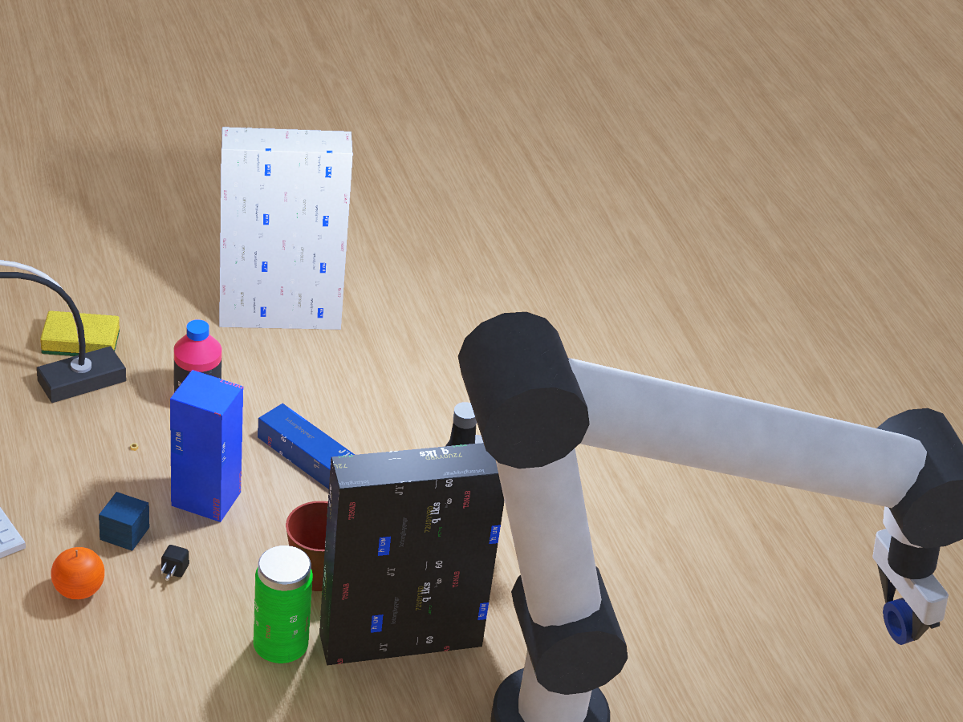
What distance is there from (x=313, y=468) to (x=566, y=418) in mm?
751

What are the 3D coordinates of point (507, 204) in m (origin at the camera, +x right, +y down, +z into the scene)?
(0.043, -0.255, 2.972)

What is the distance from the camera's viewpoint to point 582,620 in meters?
1.976

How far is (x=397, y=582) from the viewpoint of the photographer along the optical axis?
2.125 metres

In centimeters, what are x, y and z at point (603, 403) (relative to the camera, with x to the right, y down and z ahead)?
(12.0, 4.2, 178.3)

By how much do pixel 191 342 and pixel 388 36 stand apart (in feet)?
3.564

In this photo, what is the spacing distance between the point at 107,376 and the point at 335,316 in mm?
349

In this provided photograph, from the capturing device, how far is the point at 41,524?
232.3cm

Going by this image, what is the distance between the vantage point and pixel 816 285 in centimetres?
288.7

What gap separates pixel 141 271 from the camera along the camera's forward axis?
274.0cm

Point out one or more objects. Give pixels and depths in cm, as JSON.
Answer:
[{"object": "sponge", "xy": [67, 335], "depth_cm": 256.6}, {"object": "box", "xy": [206, 445], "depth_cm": 227.9}]

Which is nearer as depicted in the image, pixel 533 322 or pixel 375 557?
pixel 533 322

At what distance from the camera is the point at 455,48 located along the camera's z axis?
333.8 cm

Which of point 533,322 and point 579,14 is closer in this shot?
point 533,322

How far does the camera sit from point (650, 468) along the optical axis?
8.265 feet

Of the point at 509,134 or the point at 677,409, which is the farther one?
the point at 509,134

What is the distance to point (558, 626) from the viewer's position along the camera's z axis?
6.482 ft

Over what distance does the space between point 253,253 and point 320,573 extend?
1.777 ft
